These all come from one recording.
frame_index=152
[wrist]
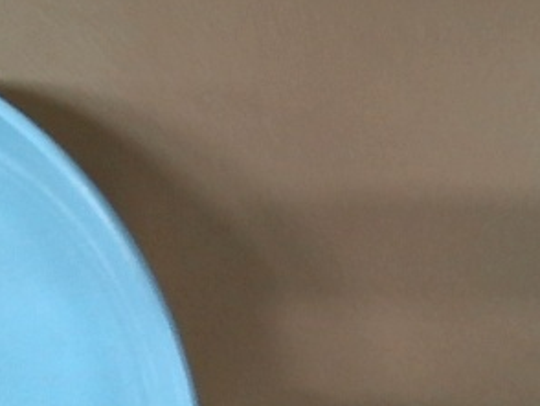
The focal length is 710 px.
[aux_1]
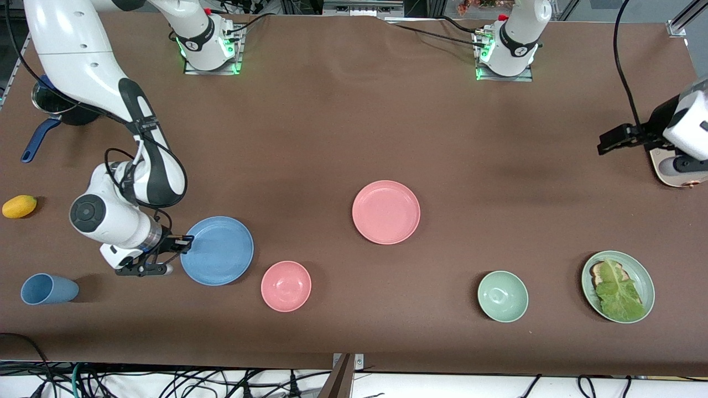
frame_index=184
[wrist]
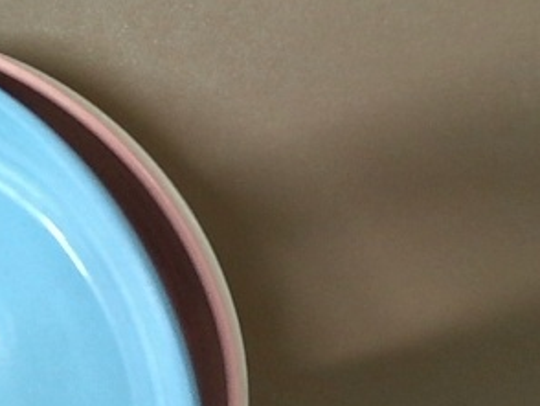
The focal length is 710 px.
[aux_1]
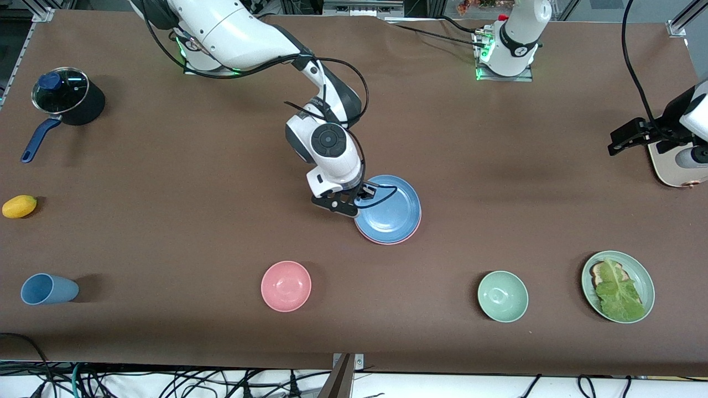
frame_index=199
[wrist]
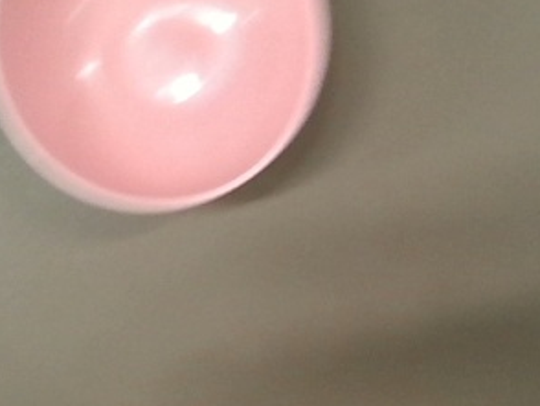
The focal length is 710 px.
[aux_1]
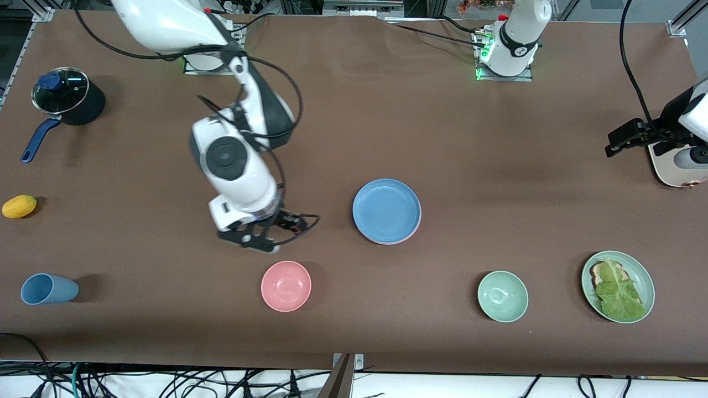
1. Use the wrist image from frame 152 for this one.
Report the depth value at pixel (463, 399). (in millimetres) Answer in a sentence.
Seen from the camera, pixel (463, 399) lies at a depth of 204 mm.
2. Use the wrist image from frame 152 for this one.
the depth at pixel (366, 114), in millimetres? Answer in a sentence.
Along the camera's viewing axis, pixel (366, 114) is 199 mm out.
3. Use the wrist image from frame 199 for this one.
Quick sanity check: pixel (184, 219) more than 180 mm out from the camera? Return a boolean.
True
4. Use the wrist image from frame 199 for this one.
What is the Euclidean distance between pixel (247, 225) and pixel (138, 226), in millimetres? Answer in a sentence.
The distance from pixel (247, 225) to pixel (138, 226) is 52 mm.
